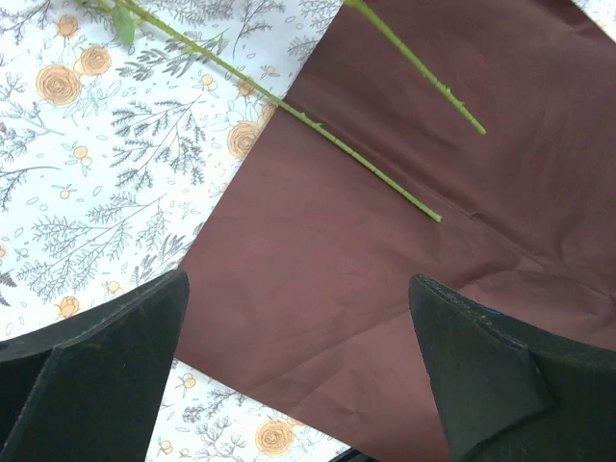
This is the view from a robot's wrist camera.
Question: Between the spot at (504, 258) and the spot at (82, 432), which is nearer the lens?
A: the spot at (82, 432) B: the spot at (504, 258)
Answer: A

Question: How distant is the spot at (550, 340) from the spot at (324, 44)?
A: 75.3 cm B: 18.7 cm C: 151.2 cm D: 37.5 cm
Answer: D

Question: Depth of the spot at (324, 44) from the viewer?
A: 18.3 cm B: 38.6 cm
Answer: B

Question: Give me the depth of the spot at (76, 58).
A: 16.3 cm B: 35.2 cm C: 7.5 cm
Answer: B

